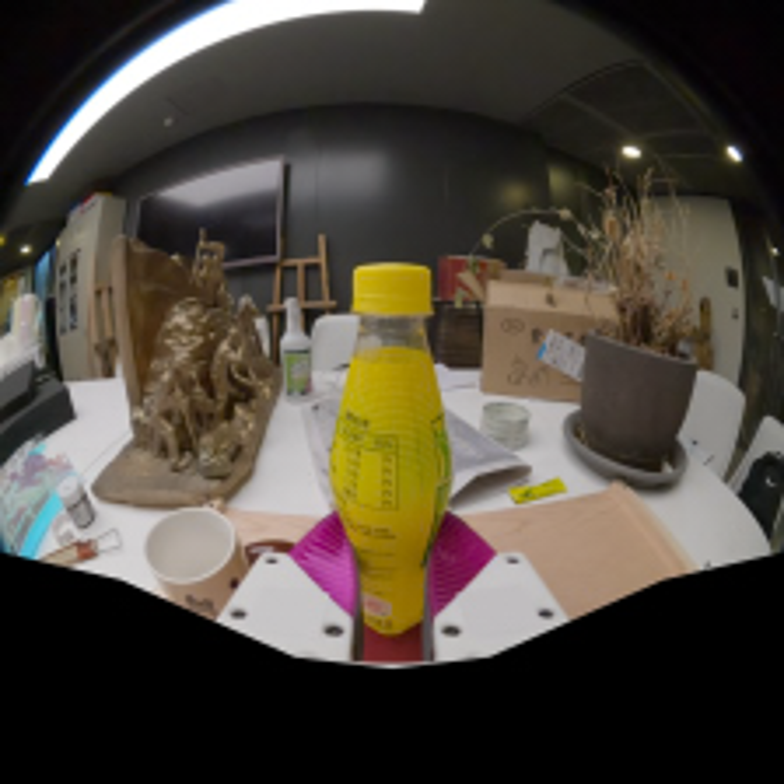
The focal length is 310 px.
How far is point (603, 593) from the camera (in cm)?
19.1
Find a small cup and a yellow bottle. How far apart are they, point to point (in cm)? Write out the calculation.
Small cup: pixel (197, 558), depth ~ 19.6 cm
Yellow bottle: pixel (390, 463), depth ~ 9.8 cm
Difference across the image ~ 21.1 cm
Depth difference = 19.6 - 9.8 = 9.8 cm
Total distance = sqrt(difference across the image**2 + depth difference**2) = sqrt(21.1**2 + 9.8**2) = 23.3 cm
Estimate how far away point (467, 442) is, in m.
0.47
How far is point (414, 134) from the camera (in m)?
1.82
